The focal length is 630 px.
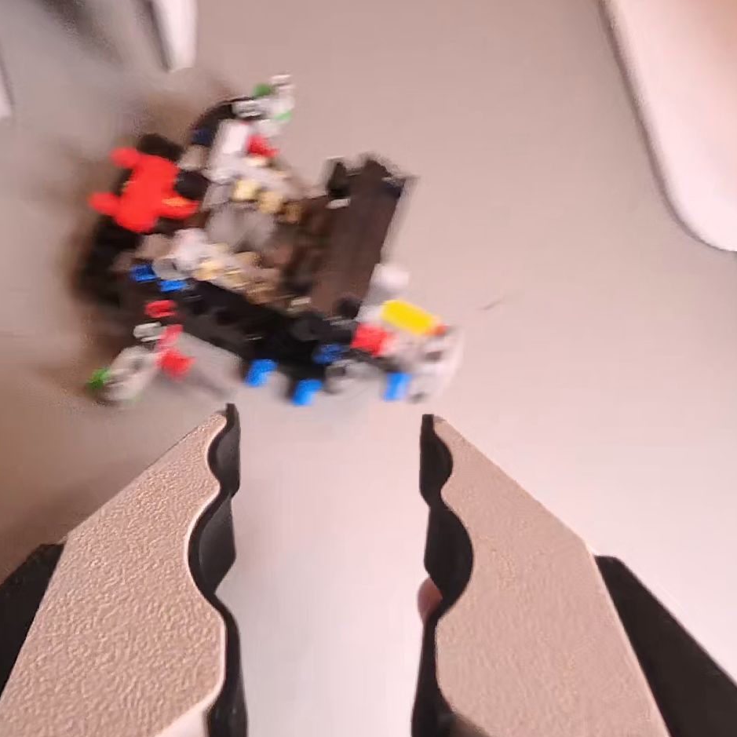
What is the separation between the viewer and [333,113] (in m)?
0.252

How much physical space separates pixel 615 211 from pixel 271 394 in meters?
0.166

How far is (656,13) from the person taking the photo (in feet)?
1.042

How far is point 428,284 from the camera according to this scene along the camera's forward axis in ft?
0.791

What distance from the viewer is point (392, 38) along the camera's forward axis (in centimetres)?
27.2

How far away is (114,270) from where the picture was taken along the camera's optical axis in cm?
19.6

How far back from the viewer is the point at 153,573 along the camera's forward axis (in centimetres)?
8.3

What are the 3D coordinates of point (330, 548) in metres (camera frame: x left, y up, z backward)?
(0.013, -0.060, -0.198)

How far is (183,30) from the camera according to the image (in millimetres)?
203

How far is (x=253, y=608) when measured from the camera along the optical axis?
18.4 centimetres

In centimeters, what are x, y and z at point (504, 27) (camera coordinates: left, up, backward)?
(-5.4, 13.5, -29.2)

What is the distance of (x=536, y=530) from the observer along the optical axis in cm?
9.6

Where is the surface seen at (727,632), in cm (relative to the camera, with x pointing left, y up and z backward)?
(-13.5, -10.1, -23.1)
